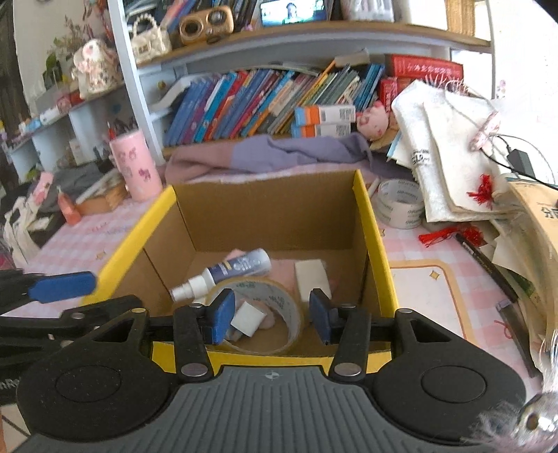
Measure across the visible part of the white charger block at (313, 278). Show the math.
Real span ≈ 3.1 cm
Edge pixels: (296, 282), (327, 276)
Span in pixels = √((327 − 296)² + (282 − 276)²) = 32 px
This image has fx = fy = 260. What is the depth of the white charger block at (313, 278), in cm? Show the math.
Depth = focal length × real span / span in pixels = 260 × 3.1 / 32 = 25.2 cm
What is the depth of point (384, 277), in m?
0.16
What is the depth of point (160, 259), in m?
0.29
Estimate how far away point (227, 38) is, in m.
0.47
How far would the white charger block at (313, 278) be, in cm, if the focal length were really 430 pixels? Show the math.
Depth = focal length × real span / span in pixels = 430 × 3.1 / 32 = 41.7 cm
